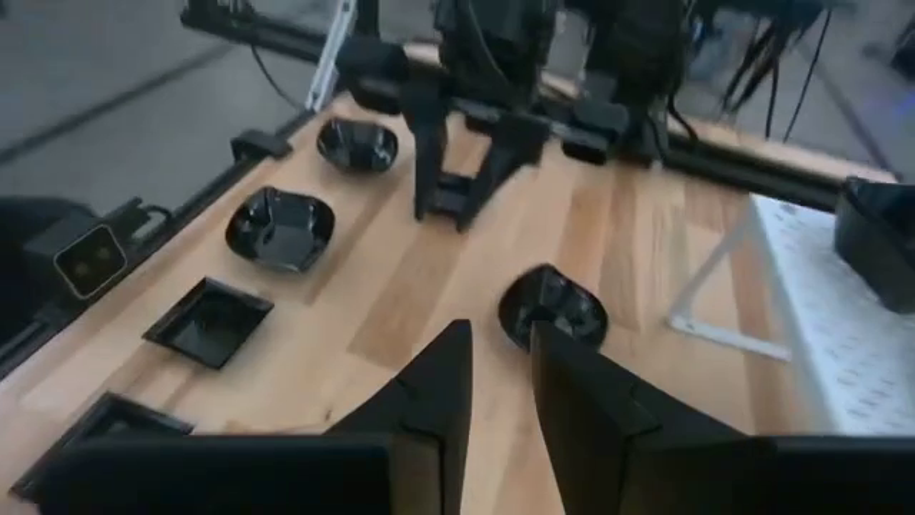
How much more forward travel do the fingers need to be level with the glossy black plate at 545,298? ~24.3 centimetres
In the approach direction, what's the distance between the fingertips and the square flared plate at 205,328? ~19.7 centimetres
side-to-side offset of the glossy black plate at 545,298 from fingertips 5.9 centimetres right
